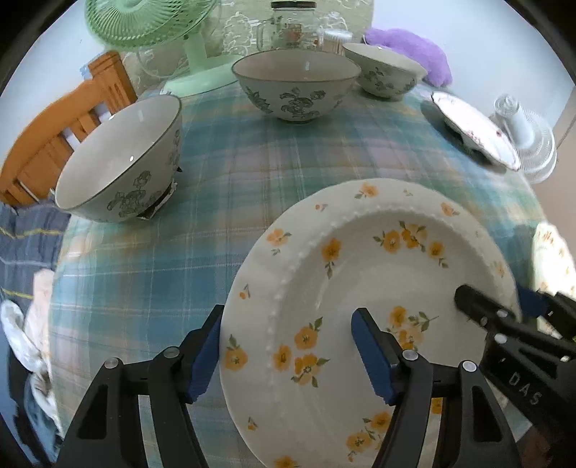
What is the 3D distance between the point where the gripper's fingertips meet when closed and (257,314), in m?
0.03

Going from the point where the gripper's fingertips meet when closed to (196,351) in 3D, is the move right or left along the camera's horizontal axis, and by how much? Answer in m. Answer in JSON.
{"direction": "left", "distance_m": 0.037}

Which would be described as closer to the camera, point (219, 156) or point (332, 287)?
point (332, 287)

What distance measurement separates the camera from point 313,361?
112mm

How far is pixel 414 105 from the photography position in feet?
0.83

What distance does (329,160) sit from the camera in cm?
18.7

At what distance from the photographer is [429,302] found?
12.7 cm

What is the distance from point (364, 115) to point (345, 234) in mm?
197

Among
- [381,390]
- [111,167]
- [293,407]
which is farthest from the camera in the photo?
[111,167]

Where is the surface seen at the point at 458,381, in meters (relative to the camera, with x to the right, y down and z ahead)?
(0.065, 0.050, 0.055)

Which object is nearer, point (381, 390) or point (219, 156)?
point (381, 390)

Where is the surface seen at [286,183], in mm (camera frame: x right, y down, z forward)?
(-3, -55, 174)

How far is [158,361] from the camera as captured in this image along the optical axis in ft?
0.21

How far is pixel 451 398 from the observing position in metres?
0.05

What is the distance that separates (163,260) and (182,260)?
0.02 m

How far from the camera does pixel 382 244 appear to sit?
5.27 inches

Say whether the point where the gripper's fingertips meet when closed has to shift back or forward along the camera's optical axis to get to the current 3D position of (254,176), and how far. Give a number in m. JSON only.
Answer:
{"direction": "forward", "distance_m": 0.047}

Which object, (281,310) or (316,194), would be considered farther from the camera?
(316,194)

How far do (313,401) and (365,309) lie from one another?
0.197ft

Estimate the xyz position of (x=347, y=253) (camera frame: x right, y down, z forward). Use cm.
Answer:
(3.4, 0.1, 12.9)

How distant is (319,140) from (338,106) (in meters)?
0.09

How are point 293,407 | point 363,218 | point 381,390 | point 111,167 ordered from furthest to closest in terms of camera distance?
point 111,167
point 363,218
point 293,407
point 381,390

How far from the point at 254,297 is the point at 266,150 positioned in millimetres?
147

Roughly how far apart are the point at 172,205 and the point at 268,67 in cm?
18.6

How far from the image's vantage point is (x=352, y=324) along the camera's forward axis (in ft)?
0.38

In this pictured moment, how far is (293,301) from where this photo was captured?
0.361 feet

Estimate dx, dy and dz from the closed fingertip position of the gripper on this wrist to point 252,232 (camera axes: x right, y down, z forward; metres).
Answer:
(-0.027, -0.048, 0.025)
